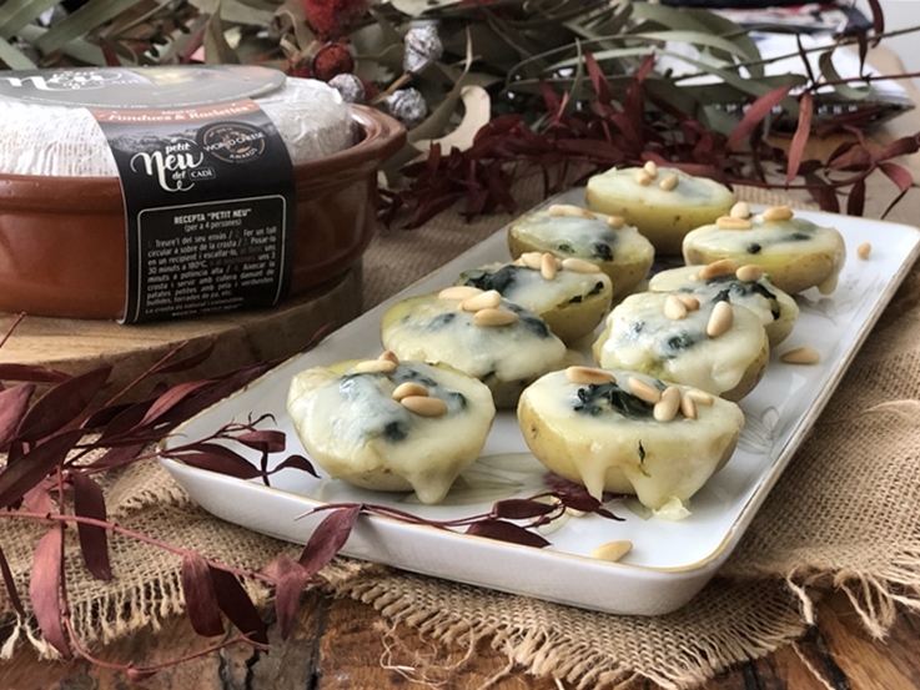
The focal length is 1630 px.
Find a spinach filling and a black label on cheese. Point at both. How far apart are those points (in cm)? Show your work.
Spinach filling: pixel (611, 402), depth ≈ 48.1 cm
Black label on cheese: pixel (204, 207), depth ≈ 54.6 cm
Difference across the image ≈ 14.5 cm
Depth difference = 54.6 - 48.1 = 6.5 cm
Distance = sqrt(difference across the image^2 + depth difference^2) = sqrt(14.5^2 + 6.5^2) = 15.9 cm
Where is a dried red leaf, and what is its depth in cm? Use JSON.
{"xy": [49, 589], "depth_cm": 41.2}
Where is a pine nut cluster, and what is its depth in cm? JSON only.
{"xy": [481, 305], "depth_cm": 54.1}
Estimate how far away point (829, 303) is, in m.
0.632
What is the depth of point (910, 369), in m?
0.575
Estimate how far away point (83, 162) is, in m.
0.539
